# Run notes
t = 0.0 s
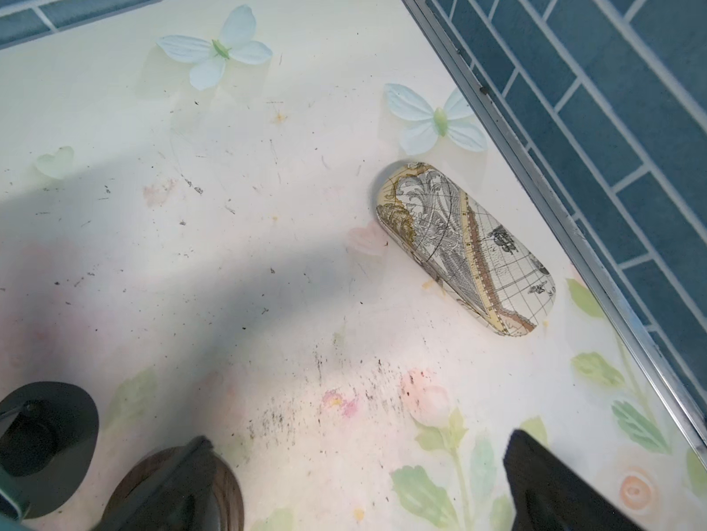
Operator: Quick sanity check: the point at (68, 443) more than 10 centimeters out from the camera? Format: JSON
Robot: {"answer": true}
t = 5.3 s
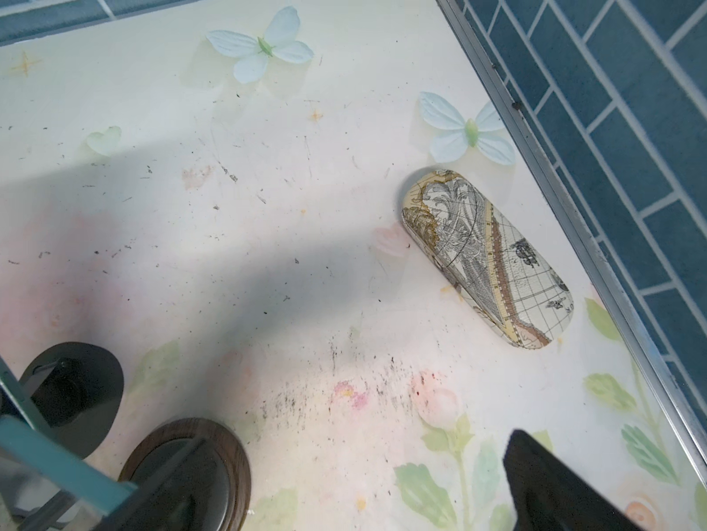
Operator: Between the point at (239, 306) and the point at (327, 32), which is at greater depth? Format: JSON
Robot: {"answer": "point at (327, 32)"}
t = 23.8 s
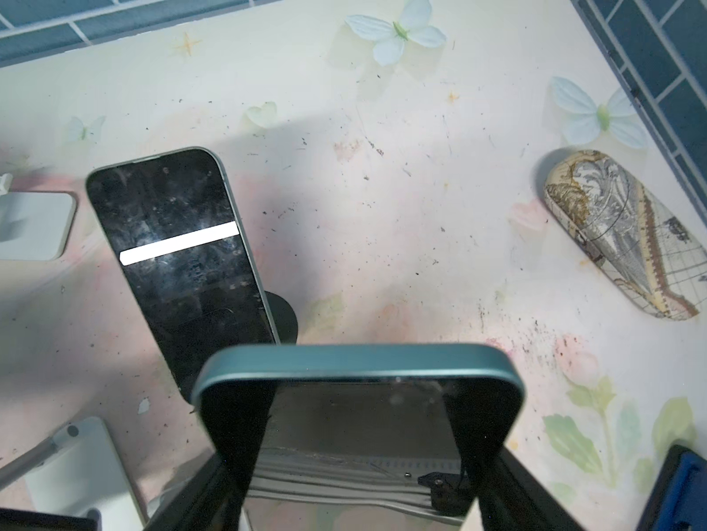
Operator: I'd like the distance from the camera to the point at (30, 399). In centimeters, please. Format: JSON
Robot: {"answer_cm": 25.7}
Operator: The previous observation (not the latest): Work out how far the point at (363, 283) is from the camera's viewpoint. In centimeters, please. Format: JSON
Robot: {"answer_cm": 26.2}
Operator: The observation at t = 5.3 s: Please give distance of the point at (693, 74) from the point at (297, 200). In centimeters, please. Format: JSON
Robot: {"answer_cm": 31.2}
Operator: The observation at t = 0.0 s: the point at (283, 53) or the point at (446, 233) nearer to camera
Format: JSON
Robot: {"answer": "point at (446, 233)"}
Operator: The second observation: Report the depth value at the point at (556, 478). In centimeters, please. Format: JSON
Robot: {"answer_cm": 6.5}
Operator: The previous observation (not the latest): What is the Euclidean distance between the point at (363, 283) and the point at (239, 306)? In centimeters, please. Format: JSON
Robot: {"answer_cm": 10.7}
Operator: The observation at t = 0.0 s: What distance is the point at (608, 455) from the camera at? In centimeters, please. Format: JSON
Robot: {"answer_cm": 22.1}
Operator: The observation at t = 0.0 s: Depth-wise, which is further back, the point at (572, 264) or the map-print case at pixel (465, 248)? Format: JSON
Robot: {"answer": "point at (572, 264)"}
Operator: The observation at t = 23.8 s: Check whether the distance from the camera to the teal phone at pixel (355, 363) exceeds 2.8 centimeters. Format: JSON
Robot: {"answer": true}
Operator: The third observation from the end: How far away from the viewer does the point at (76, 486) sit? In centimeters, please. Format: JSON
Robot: {"answer_cm": 20.6}
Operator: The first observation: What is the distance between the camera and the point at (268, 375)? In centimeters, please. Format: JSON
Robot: {"answer_cm": 23.2}
